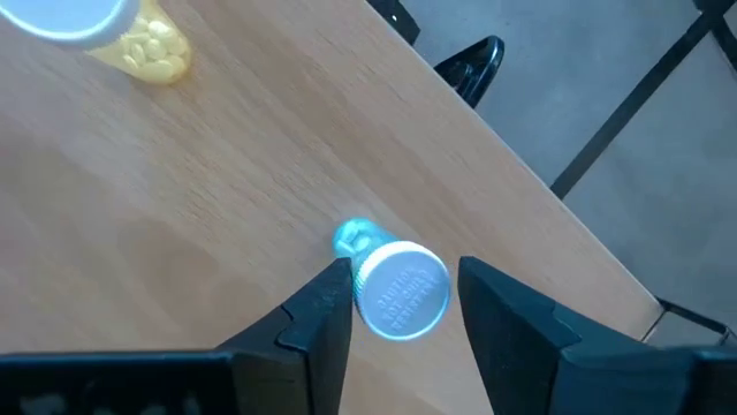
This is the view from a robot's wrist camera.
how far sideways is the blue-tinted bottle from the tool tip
left: 0.4 cm

